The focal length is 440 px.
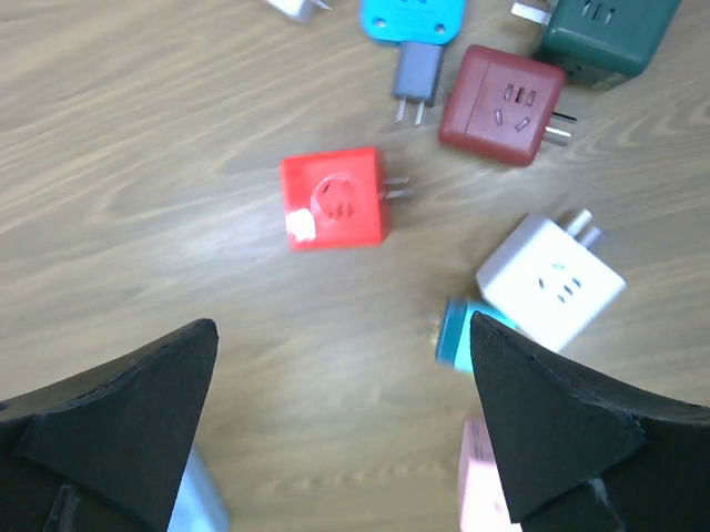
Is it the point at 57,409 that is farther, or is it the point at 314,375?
the point at 314,375

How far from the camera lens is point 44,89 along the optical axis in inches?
14.18

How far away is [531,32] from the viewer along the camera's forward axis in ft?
0.954

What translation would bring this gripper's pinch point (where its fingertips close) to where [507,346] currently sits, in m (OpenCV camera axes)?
(0.043, 0.000, -0.038)

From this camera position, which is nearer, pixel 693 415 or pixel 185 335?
pixel 693 415

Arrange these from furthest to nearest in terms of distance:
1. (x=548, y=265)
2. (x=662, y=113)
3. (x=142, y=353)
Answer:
(x=662, y=113) → (x=548, y=265) → (x=142, y=353)

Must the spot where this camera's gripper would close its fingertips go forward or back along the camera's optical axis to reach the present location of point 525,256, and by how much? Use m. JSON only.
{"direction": "forward", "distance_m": 0.111}

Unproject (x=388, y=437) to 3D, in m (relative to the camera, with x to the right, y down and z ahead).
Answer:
(0.026, 0.140, 0.364)

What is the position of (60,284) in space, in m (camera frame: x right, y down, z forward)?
(-0.268, 0.014, 0.393)

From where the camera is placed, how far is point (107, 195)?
368 millimetres

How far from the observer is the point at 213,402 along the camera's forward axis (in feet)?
1.270

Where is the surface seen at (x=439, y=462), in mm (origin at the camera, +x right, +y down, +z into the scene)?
(68, 160, 361)

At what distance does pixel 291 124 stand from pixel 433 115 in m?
0.106

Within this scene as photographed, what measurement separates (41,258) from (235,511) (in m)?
0.292

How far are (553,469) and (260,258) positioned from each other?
29.7cm

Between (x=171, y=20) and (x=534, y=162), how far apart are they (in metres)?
0.291

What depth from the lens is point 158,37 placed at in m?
0.336

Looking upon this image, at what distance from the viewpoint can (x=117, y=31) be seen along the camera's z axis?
341 mm

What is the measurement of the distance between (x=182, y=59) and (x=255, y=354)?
0.242m

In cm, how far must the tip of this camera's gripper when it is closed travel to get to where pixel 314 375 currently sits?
22.9

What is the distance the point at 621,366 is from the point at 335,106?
0.937 ft

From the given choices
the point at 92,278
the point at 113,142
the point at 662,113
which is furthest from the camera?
the point at 92,278

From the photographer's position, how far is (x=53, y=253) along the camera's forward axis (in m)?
0.388

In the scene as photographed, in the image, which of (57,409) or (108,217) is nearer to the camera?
(57,409)

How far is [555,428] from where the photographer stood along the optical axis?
0.276 feet

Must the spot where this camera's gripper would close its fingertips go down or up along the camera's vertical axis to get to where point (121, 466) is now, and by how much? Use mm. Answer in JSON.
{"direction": "down", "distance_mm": 22}

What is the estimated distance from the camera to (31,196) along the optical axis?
381 millimetres
